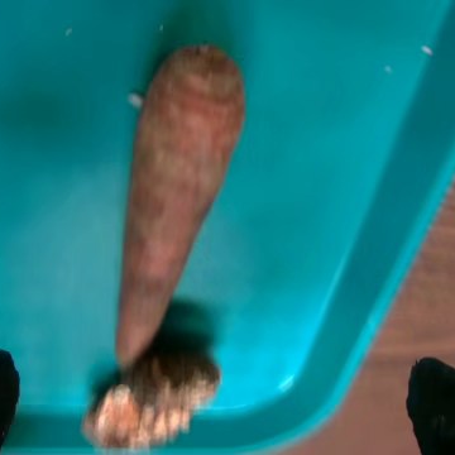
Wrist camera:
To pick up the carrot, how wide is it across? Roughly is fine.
2 cm.
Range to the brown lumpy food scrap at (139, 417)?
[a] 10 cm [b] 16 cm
b
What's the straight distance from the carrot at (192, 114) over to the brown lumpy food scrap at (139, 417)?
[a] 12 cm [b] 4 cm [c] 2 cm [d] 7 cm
a
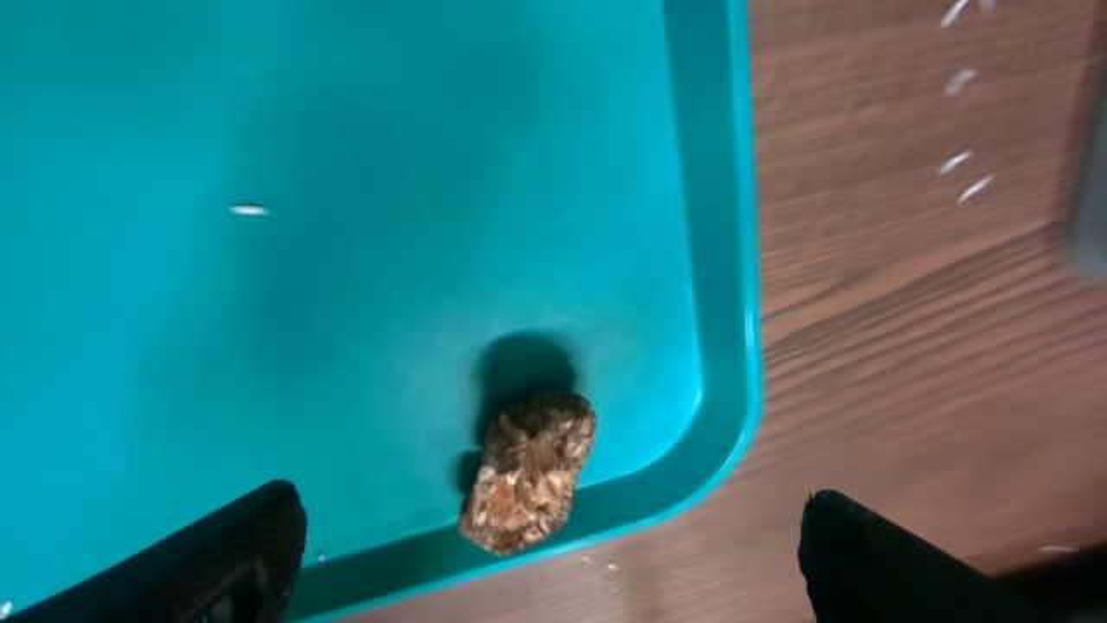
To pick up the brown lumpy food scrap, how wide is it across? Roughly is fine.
3 cm.
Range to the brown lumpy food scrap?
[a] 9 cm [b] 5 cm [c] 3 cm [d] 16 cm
d
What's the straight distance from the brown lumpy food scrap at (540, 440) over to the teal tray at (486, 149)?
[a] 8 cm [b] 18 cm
a
